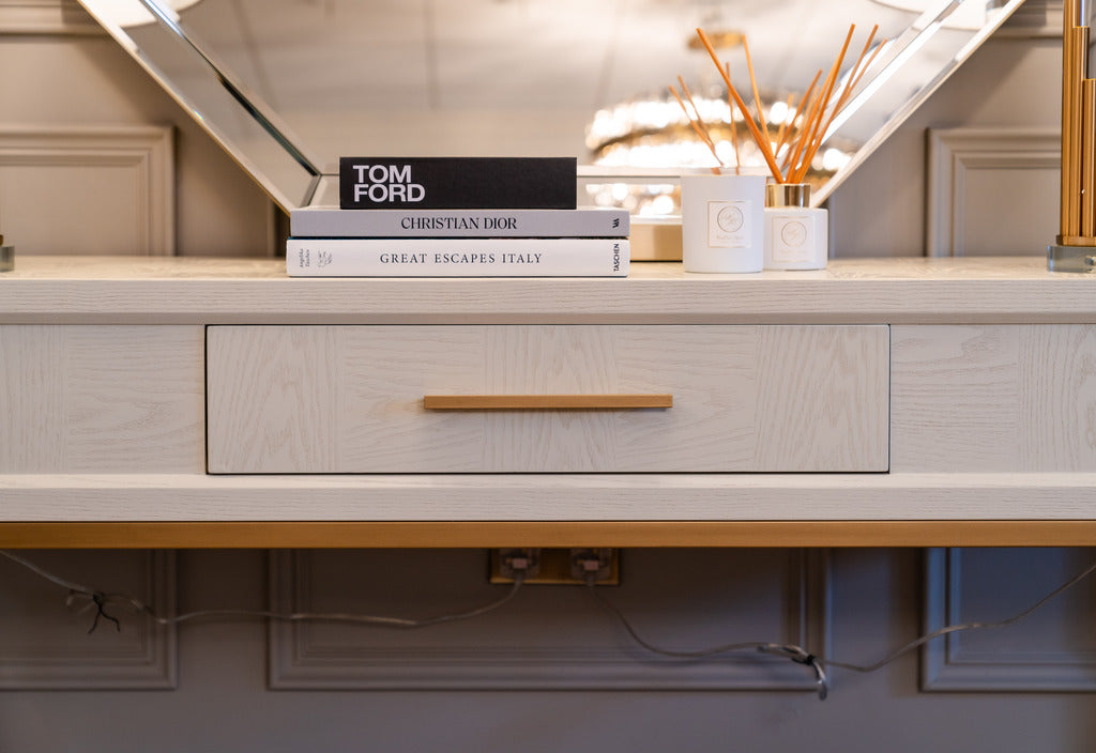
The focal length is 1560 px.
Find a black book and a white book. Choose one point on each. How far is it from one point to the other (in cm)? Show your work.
Black book: pixel (457, 183), depth ≈ 135.7 cm
White book: pixel (457, 257), depth ≈ 132.4 cm
Gap in the image plane ≈ 6.7 cm
Depth gap = 135.7 − 132.4 = 3.3 cm
Distance = √(gap in the image plane² + depth gap²) = √(6.7² + 3.3²) = 7.5 cm
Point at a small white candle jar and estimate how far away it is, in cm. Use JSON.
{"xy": [722, 224], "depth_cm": 139.6}
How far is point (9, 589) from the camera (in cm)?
175.6
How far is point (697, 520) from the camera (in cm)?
132.2
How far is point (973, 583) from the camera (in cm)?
177.4
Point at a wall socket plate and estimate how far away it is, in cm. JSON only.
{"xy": [557, 566], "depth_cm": 176.3}
